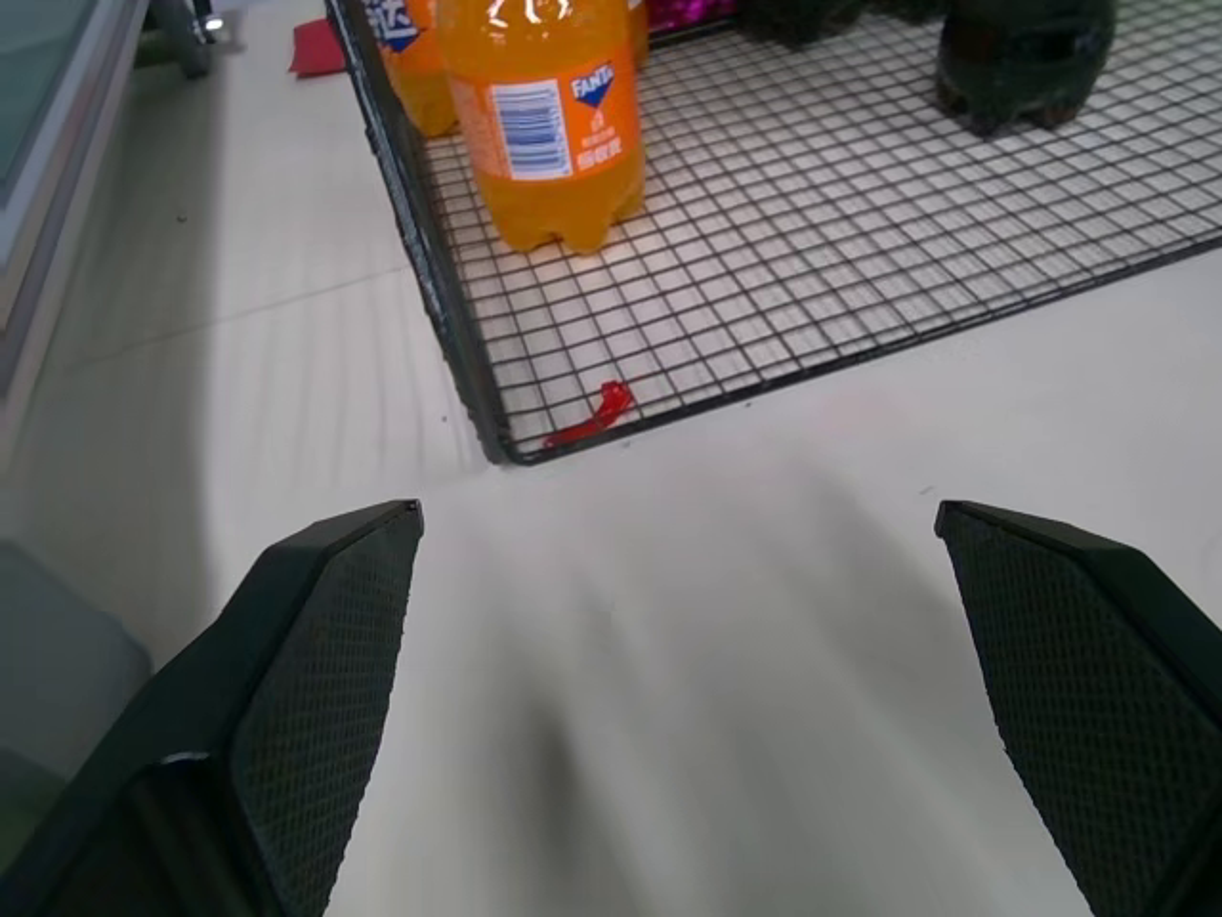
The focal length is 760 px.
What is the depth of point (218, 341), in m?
0.278
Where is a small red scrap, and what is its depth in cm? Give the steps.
Pixel: (617, 396)
Edge pixels: (566, 443), (627, 385)
Size in the image = sqrt((627 - 566)^2 + (443 - 385)^2) = 84 px
Physical size: about 2.6 cm
Depth = focal length * physical size / size in the image = 760 * 2.6 / 84 = 23.5 cm
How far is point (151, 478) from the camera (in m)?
0.232
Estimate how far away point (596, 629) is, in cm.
17.8
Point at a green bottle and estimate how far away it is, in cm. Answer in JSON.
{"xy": [1016, 58], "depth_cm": 27.6}
